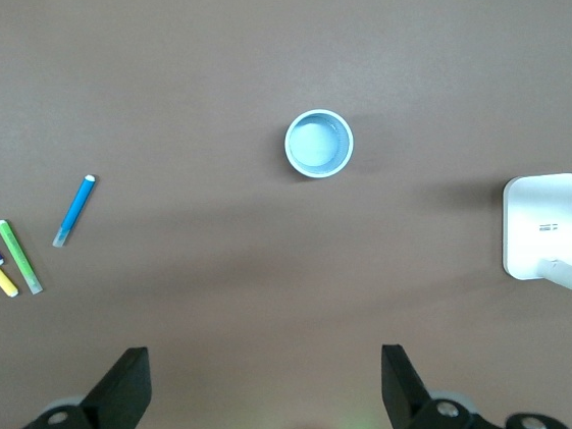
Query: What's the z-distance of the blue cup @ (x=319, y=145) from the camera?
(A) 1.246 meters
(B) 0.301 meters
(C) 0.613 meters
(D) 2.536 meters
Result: C
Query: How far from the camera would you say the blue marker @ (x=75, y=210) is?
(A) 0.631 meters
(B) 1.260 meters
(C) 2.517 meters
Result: A
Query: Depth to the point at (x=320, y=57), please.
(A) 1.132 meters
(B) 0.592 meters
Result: B
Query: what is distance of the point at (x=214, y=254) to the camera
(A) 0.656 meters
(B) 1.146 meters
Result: A
